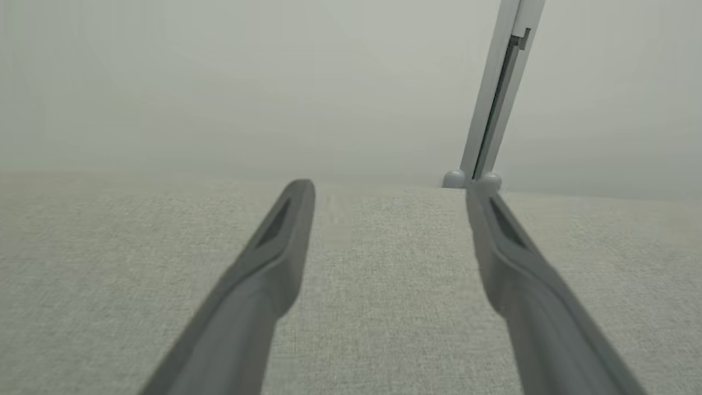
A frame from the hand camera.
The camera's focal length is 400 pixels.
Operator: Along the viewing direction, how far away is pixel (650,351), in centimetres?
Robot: 24.5 centimetres
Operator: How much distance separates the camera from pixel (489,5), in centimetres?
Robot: 56.9 centimetres
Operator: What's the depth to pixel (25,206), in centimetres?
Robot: 35.9 centimetres
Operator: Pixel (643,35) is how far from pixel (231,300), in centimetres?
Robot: 76.2 centimetres
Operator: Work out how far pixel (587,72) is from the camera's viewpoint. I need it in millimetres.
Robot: 619 millimetres
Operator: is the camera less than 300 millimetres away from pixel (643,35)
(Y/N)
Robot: N
